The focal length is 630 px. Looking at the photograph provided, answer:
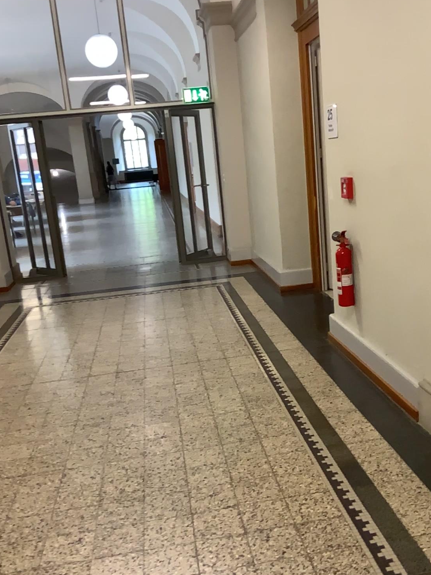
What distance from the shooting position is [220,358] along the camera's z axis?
461 cm

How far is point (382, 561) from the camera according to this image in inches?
85.9

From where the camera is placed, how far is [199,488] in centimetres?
283

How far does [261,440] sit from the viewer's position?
3245 mm

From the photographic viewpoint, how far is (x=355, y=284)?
4.17 meters

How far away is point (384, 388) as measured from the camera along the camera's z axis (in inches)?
146

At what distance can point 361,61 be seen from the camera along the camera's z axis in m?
3.59

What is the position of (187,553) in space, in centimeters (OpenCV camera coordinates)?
(-11, 101, 237)

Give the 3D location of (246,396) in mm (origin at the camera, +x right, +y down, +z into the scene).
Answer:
(193, 679, 3865)

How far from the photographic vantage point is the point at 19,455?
132 inches

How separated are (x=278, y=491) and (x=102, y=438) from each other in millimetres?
1172

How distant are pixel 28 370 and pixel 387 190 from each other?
9.57 ft

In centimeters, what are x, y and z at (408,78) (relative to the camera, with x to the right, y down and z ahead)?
(92, -100, 298)

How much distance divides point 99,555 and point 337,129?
3.03 metres

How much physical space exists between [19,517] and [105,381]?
1646mm

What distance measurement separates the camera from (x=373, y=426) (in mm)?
3264
